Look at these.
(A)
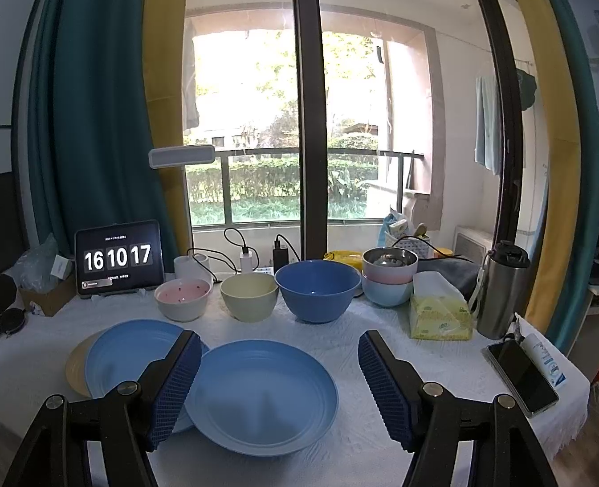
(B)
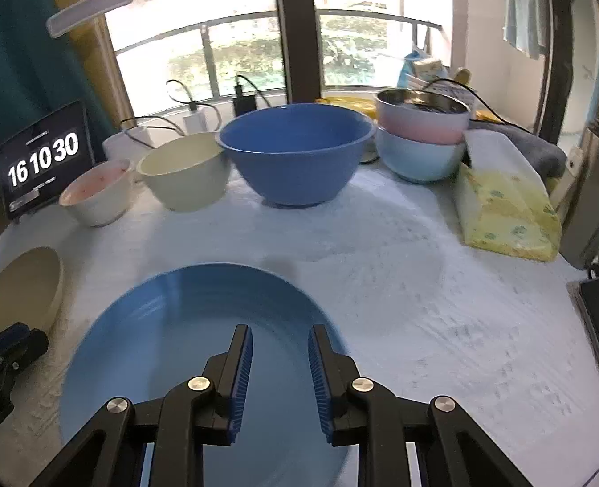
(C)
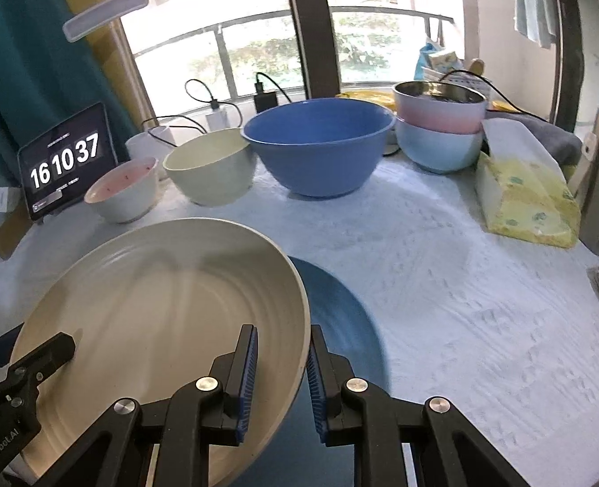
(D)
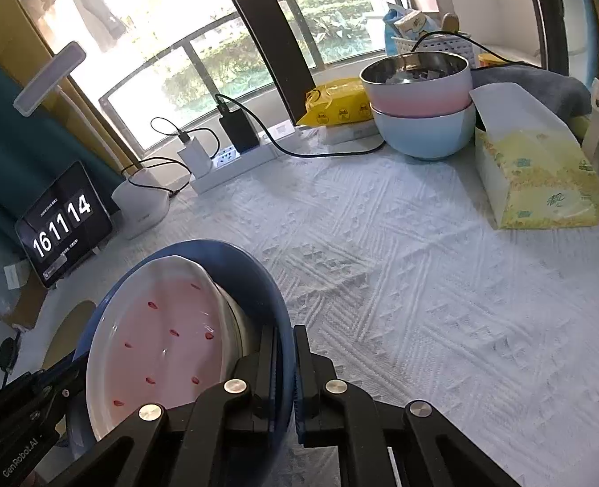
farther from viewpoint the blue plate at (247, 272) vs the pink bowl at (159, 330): The pink bowl.
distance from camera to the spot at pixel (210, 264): 15.5 centimeters.
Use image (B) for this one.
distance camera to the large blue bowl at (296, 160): 21.8 centimeters.
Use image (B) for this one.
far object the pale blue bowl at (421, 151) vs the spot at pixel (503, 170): The pale blue bowl at (421, 151).
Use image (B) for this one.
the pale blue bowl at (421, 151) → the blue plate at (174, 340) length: 29.6 centimeters.
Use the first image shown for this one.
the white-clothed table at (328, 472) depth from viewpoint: 21.5 centimeters.
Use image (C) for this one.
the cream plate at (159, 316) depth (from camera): 15.6 centimeters.
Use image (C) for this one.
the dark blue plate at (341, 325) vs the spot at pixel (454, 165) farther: The spot at pixel (454, 165).
